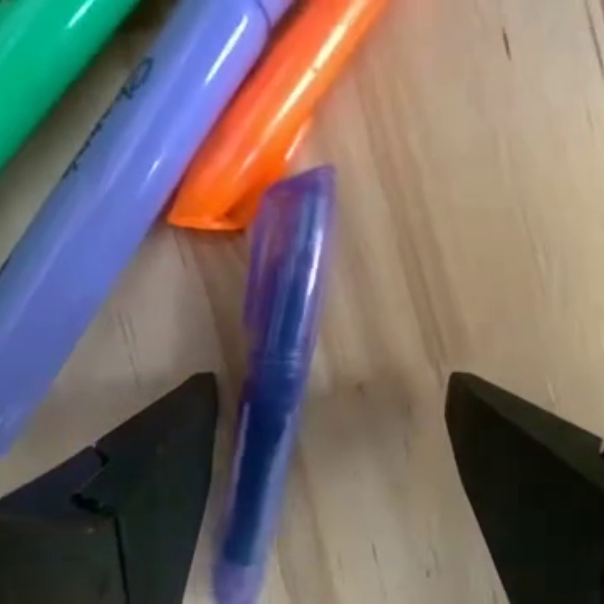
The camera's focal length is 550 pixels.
Prompt: If the purple marker at pixel (274, 359) and the lilac marker at pixel (101, 220) traded places in a tray, with the purple marker at pixel (274, 359) moving to where the lilac marker at pixel (101, 220) is, which way in the image would the purple marker at pixel (274, 359) move, right or left?
Response: left

Prompt: Is it accurate to tell a viewer of this photo that the purple marker at pixel (274, 359) sits on the right side of the lilac marker at pixel (101, 220)?
Response: yes

